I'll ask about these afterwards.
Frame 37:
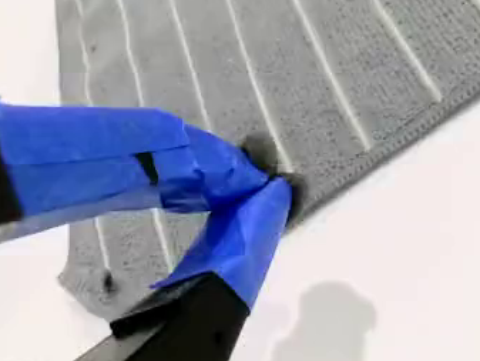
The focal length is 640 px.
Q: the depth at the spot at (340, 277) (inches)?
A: Approximately 7.2 inches.
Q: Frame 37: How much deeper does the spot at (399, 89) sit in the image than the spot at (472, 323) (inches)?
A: Approximately 1.6 inches.
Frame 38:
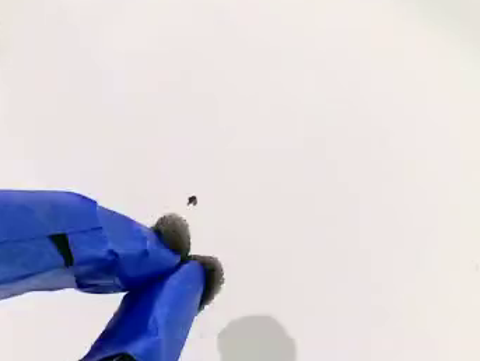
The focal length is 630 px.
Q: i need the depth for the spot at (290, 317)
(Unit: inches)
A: Approximately 6.0 inches.
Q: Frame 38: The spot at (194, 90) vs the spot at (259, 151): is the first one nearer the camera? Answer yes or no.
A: No.
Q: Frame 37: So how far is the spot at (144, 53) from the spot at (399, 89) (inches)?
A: Approximately 5.4 inches.
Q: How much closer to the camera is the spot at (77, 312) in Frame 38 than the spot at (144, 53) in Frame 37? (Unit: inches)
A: 3.7 inches.
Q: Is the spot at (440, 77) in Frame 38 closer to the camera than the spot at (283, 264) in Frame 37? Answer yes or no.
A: Yes.
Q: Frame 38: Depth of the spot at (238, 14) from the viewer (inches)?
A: Approximately 8.4 inches.
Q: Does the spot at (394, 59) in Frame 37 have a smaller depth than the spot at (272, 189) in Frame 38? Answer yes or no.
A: No.
